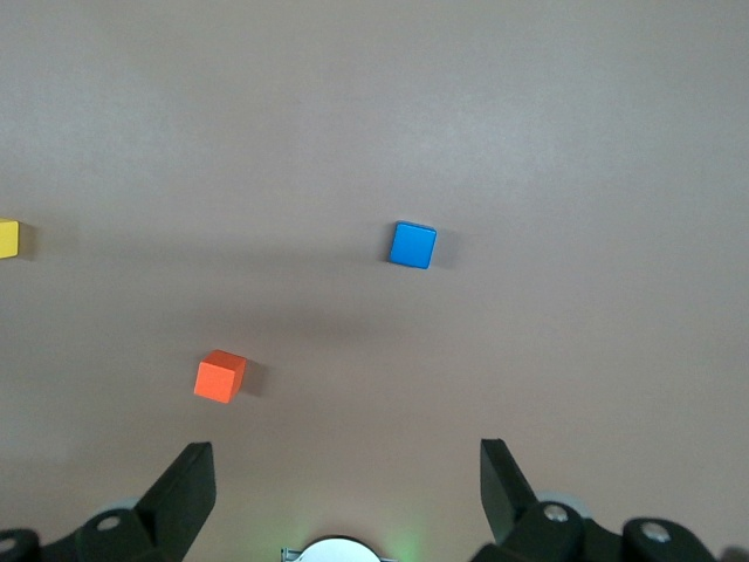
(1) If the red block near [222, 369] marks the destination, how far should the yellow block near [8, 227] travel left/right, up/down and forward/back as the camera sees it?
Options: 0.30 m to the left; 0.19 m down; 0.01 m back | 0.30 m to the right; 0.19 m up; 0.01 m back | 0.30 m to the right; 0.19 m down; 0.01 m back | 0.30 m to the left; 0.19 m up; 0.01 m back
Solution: 0.30 m to the right; 0.19 m down; 0.01 m back
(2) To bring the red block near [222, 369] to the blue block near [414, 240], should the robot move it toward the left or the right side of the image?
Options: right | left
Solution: right
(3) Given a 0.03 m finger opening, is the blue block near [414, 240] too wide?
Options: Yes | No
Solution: Yes
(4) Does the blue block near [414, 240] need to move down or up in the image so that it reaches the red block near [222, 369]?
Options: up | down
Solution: down
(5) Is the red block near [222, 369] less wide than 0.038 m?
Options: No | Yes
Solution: No
